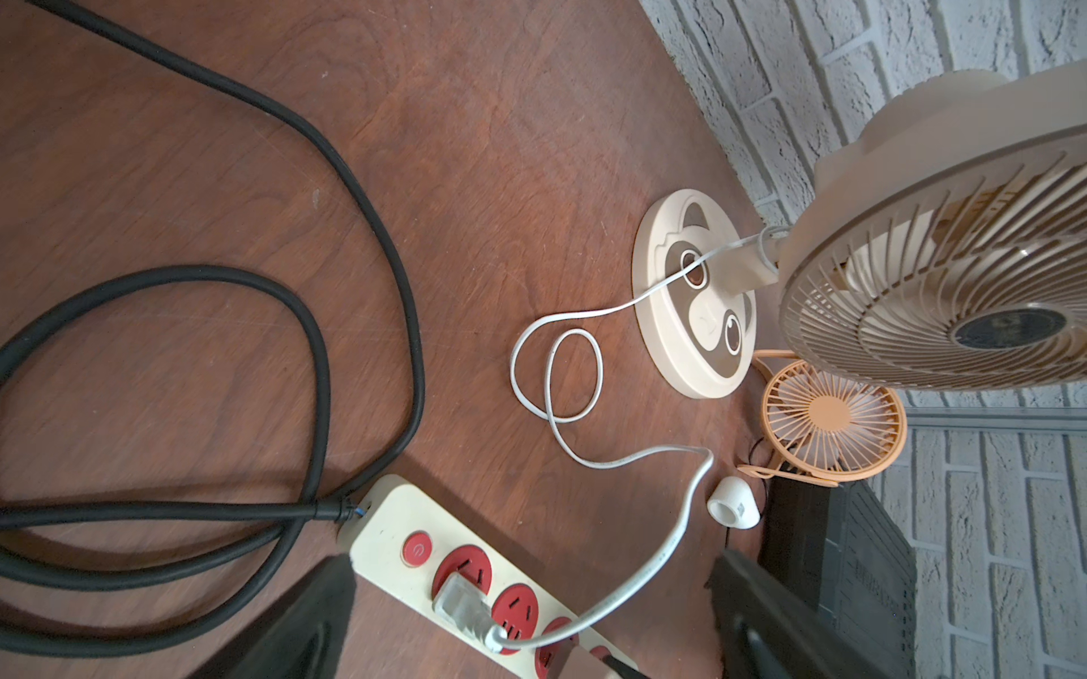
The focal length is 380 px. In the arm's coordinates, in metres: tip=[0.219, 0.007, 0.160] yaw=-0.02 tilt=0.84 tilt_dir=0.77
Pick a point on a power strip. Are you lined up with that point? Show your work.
Power strip: pixel (383, 530)
Spot straight below the gripper: (374, 468)
Gap right in the image ≈ 0.000 m
Gap up in the image ≈ -0.025 m
Image right, in the arm's axes = (cos(yaw), sin(yaw)) = (cos(-0.02), sin(-0.02)) = (1.000, -0.020)
Image up, in the arm's axes = (-sin(yaw), cos(yaw)) = (0.020, 1.000)
Move = gap right × image right + gap up × image up = 0.000 × (1.000, -0.020) + (-0.025) × (0.020, 1.000) = (-0.001, -0.025) m
Goal = tip + move = (0.219, 0.007) + (-0.001, -0.025) = (0.218, -0.018) m
Length of the move = √((-0.001)² + (-0.025)²) = 0.025 m
Lined up (within 0.02 m)? 0.025 ≥ 0.02, so no
